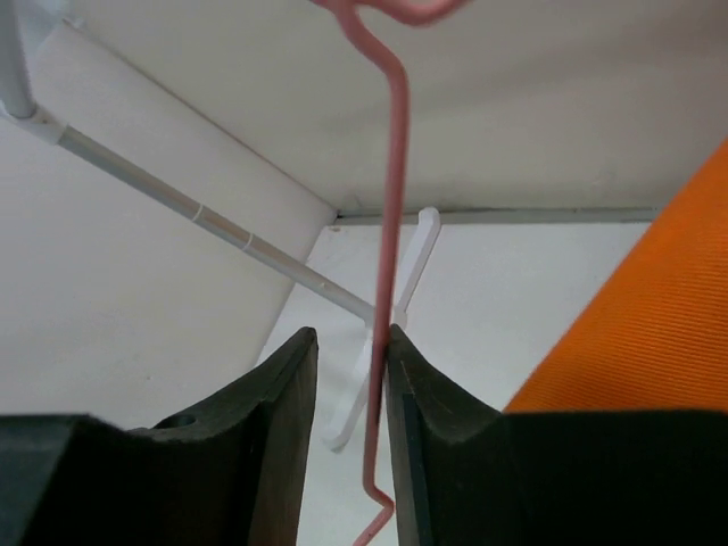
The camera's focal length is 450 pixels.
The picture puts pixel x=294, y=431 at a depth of 99 mm.
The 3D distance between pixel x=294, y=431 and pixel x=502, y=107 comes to 422 mm.
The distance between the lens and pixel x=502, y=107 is 439 mm.
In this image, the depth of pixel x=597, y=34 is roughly 323 mm.
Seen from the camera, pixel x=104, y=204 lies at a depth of 736 mm.
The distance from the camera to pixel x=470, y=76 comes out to 421 mm.
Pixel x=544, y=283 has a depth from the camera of 503 mm.
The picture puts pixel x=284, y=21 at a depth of 469 mm.
